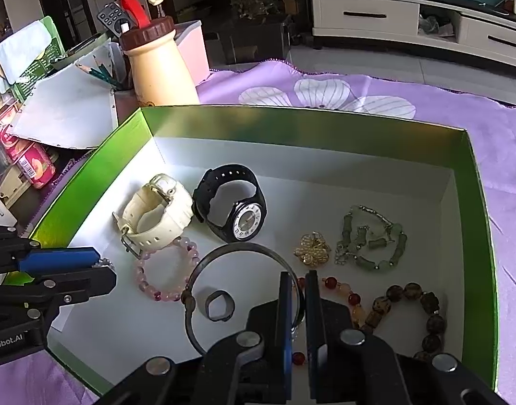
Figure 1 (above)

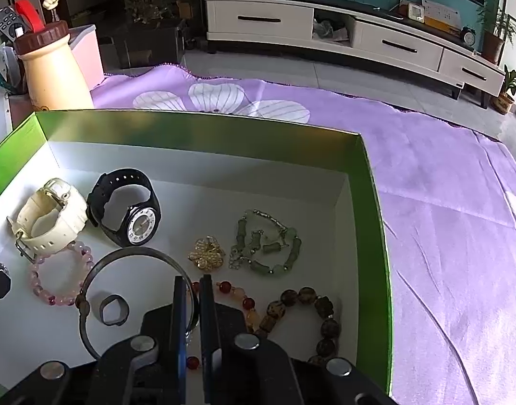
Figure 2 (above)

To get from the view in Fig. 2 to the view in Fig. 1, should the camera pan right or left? left
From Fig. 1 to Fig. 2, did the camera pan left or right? right
